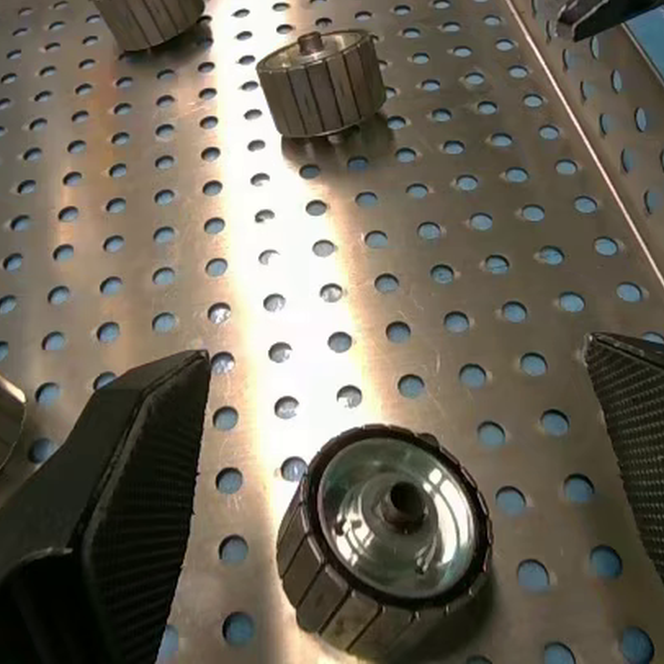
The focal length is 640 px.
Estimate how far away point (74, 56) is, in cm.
26.1
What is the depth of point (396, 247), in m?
0.19
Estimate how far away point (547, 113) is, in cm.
21.4
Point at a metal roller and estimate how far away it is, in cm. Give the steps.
Location: (385, 538)
Edges: (292, 606), (467, 474)
Apparent size = sqrt((467 - 292)^2 + (606 - 474)^2) = 219 px
Real size ≈ 4.2 cm
Distance = focal length * real size / apparent size = 640 * 4.2 / 219 = 12.3 cm
